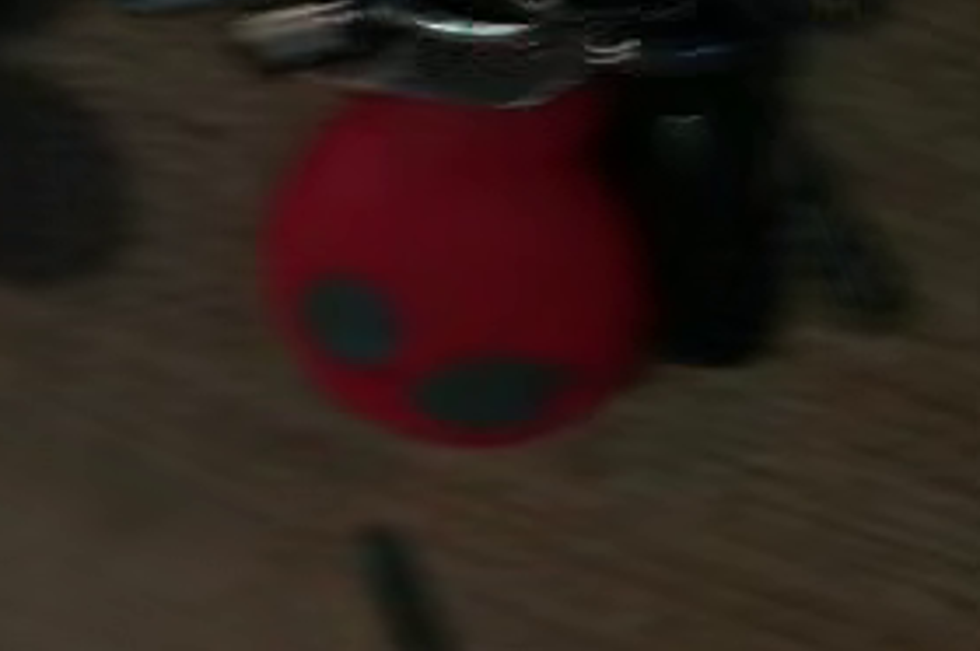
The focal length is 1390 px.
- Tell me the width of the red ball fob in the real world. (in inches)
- around 1.4 in
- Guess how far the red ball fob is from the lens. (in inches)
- around 4.9 in
